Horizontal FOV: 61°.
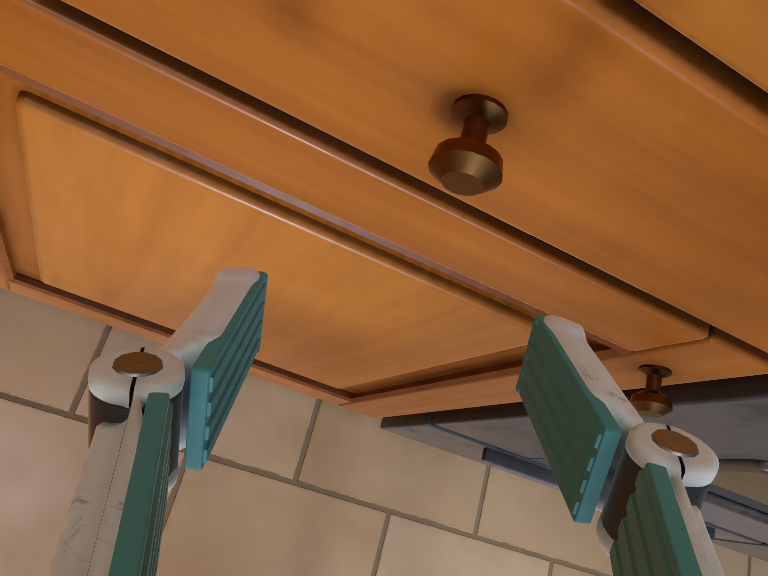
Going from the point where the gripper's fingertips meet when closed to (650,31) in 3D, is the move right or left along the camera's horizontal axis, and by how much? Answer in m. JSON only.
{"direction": "right", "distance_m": 0.078}

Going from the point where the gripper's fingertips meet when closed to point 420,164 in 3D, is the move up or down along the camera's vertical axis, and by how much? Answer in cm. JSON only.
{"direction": "up", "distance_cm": 7.4}

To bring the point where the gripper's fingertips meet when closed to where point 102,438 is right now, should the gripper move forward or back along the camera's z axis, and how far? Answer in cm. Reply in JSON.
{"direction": "back", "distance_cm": 6.0}

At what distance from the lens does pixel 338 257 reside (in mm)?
425

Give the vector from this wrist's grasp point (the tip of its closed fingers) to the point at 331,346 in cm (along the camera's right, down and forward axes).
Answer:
(-5.4, 3.8, 46.6)

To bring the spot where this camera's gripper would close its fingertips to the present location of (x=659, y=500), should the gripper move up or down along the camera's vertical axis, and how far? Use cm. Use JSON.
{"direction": "down", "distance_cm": 1.8}

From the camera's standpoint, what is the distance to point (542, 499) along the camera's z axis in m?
1.17

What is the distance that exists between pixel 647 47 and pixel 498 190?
10.4 cm

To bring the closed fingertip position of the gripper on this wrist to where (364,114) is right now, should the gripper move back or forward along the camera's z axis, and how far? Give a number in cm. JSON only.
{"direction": "forward", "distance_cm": 9.9}

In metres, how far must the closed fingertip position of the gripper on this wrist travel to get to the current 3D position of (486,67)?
0.11

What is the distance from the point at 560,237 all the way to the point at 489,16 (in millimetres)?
142

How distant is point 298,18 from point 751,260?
222 mm

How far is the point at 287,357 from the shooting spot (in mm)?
732

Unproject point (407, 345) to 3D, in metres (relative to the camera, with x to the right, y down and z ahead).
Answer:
(0.020, 0.050, 0.568)

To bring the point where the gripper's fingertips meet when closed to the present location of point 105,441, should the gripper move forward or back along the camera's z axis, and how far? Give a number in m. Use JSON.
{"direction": "back", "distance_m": 0.060}

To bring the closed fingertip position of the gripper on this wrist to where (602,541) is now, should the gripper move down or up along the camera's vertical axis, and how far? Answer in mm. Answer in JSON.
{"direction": "down", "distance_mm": 33}

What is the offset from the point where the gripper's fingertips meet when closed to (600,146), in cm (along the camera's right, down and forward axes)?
(7.9, -7.2, 7.9)

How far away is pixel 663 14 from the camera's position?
0.623 feet

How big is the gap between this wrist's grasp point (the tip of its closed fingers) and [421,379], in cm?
54.0

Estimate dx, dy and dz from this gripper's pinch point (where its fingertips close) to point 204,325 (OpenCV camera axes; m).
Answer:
(-0.042, -0.010, -0.029)
